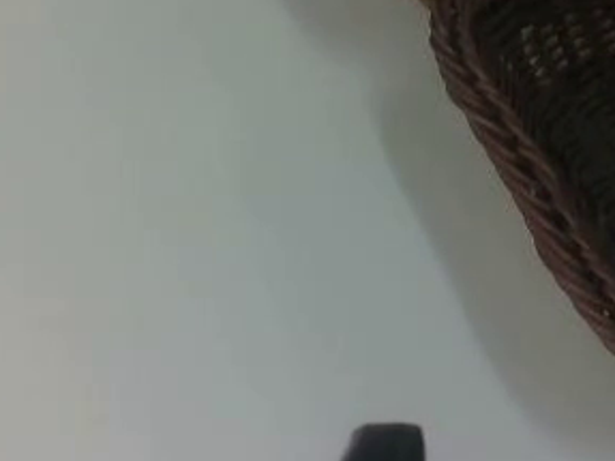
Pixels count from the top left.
**Question:** The point at (103, 372) — depth in cm? Tell me briefly.
**Answer:** I'd say 47.4 cm.

**Question:** The point at (470, 183) — depth in cm? Tell me briefly.
**Answer:** About 50.2 cm from the camera.

**Question:** Does the point at (320, 200) fall at a range of less than 100 cm from the camera?
**Answer:** yes

**Question:** So how far away from us is the point at (223, 444) in this picture in cm? Tell me briefly.
**Answer:** Its depth is about 45.1 cm.

**Question:** What distance is there between the point at (470, 183) and the point at (262, 84) in cm? Tell me briefly.
**Answer:** Approximately 10.2 cm.

**Question:** In this picture, how far from the camera is the point at (380, 56) in cm? Tell me briefly.
**Answer:** Its depth is about 54.8 cm.

**Question:** which is deeper the point at (463, 434) or the point at (262, 84)
Tell me briefly.
**Answer:** The point at (262, 84) sits farther back.

**Question:** Distance between the point at (223, 444) and the point at (103, 372) please
I need it in cm. Tell me briefly.
**Answer:** I'd say 5.4 cm.

